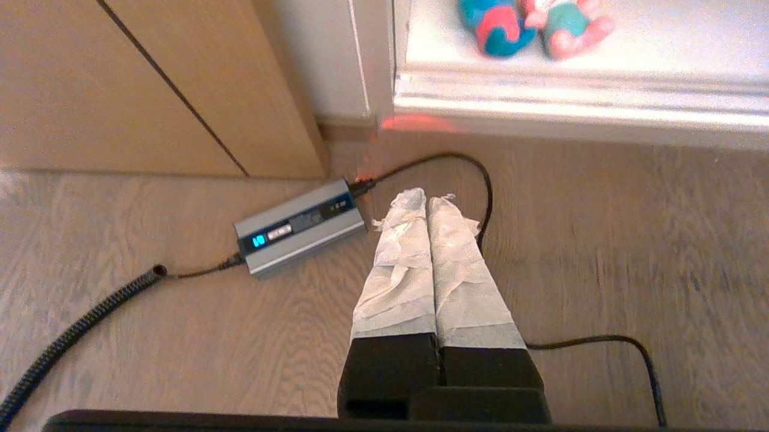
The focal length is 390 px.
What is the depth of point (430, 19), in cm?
81.1
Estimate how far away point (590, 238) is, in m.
0.72
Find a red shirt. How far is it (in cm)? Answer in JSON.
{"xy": [497, 21], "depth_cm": 70.5}
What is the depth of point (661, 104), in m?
0.73
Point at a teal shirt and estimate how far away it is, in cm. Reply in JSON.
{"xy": [568, 27], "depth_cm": 70.4}
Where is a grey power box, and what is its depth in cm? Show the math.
Pixel: (300, 227)
Edge pixels: (239, 252), (355, 202)
Apparent size = √((355 - 239)² + (252 - 202)²) = 126 px
True size ≈ 22.2 cm
Depth = focal length × true size / apparent size = 390 × 22.2 / 126 = 68.7 cm
